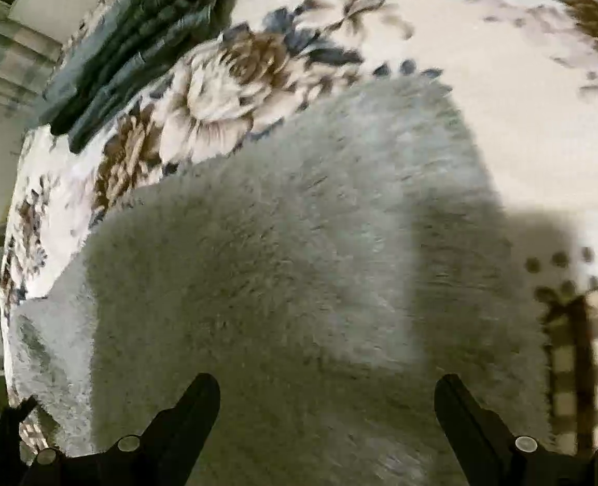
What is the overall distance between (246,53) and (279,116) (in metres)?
0.120

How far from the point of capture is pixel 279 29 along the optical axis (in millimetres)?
288

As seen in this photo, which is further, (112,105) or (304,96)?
(112,105)

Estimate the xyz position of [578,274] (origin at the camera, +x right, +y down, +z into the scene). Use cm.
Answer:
(15.9, 1.0, 13.1)

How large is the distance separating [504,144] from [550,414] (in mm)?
169

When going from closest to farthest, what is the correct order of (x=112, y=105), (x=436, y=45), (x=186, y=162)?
(x=436, y=45), (x=186, y=162), (x=112, y=105)

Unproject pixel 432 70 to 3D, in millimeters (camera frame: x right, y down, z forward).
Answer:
(96, -135, 202)

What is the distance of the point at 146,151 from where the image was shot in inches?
12.58

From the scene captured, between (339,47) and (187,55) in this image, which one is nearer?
(339,47)

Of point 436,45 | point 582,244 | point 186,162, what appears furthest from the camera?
point 186,162

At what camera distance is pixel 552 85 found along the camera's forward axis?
0.160 m

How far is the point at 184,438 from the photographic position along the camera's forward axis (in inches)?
2.97

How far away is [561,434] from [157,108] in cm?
47.8

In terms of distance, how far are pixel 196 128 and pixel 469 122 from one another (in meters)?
0.241

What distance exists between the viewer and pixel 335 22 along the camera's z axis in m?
0.257

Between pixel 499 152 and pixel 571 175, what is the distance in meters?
0.051

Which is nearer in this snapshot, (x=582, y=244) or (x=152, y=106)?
(x=582, y=244)

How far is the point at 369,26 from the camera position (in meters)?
0.239

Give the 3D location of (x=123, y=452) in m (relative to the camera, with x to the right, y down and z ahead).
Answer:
(-0.047, 0.051, 0.059)

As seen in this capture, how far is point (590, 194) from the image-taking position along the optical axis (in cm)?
13.5

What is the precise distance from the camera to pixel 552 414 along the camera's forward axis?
118 millimetres

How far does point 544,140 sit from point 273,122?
0.203m

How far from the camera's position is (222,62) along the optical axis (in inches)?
12.15
